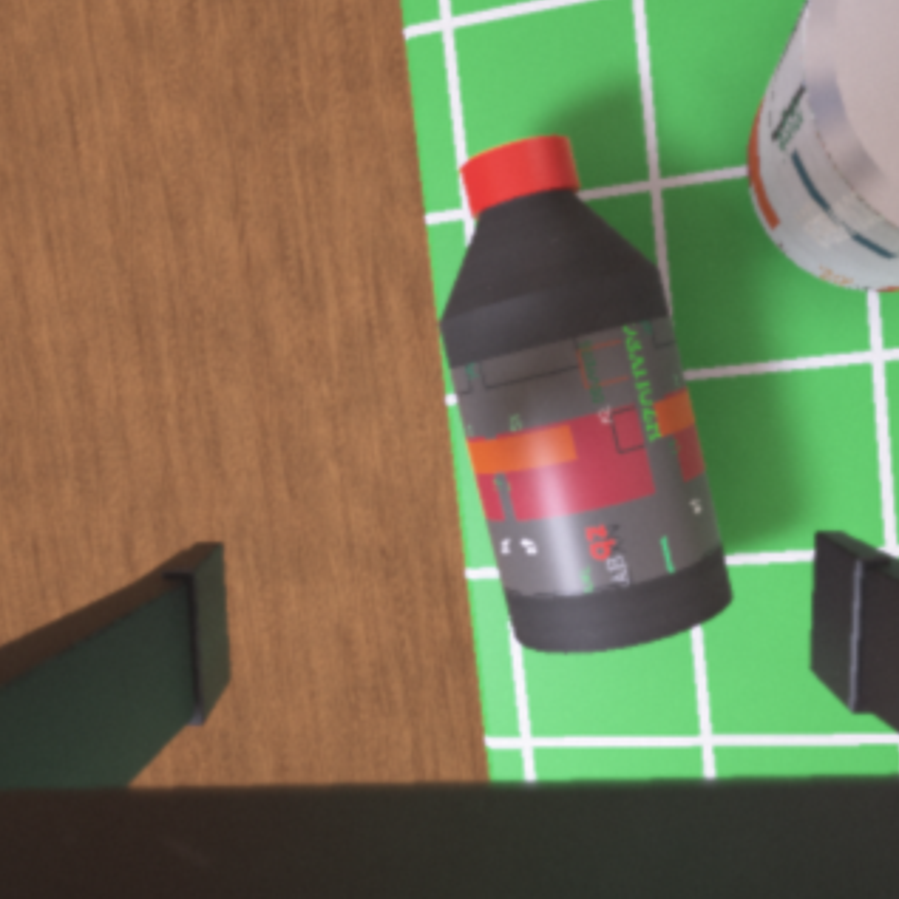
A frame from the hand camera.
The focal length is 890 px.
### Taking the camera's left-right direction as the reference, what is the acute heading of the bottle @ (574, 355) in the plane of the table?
about 76 deg

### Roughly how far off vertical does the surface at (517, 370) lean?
about 75 deg

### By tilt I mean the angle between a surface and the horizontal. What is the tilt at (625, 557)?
about 14 deg

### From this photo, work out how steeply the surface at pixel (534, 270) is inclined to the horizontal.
about 35 deg

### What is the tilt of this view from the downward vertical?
about 15 deg

